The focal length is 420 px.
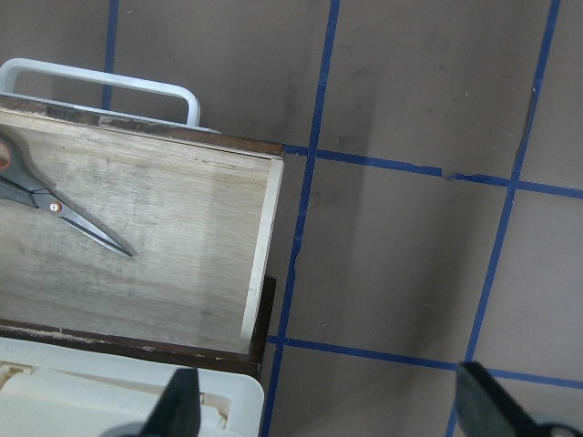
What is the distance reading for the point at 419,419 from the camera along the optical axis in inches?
21.78

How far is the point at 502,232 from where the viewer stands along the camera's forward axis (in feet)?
1.664

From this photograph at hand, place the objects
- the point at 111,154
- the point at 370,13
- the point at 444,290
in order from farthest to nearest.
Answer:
1. the point at 444,290
2. the point at 370,13
3. the point at 111,154

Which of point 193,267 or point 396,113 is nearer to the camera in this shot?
point 193,267

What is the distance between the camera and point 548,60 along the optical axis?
472mm

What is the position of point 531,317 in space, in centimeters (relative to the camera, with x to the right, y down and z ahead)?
(29.4, 12.7, 52.6)

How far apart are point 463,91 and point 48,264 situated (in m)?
0.472

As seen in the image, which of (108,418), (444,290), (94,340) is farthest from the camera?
(444,290)

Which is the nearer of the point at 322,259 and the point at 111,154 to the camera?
the point at 111,154

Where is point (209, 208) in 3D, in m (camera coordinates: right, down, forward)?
(-0.081, -0.007, 0.390)

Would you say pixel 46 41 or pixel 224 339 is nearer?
pixel 224 339

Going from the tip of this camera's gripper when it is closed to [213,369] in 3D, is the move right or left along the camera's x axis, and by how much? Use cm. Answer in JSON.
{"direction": "left", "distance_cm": 7.5}

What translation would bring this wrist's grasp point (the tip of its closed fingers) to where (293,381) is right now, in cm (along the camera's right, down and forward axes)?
(-1.5, 15.6, 38.7)

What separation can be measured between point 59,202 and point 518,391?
0.583 meters

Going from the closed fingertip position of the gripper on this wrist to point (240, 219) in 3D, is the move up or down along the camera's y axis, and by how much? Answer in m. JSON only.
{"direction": "up", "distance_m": 0.056}

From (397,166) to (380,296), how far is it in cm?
16.2

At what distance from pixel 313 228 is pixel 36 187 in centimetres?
29.1

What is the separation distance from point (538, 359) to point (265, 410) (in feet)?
1.176

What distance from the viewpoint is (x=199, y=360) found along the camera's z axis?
12.74 inches

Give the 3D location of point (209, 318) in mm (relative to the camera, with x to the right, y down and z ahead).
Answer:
(-84, 98, 404)

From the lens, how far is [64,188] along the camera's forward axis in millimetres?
390

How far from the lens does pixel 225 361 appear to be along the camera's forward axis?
32.5 cm

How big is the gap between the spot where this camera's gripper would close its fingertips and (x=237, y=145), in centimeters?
20.8

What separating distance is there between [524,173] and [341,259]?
9.36 inches

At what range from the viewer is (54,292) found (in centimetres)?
40.1

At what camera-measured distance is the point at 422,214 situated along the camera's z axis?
505mm

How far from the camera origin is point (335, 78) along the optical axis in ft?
1.576
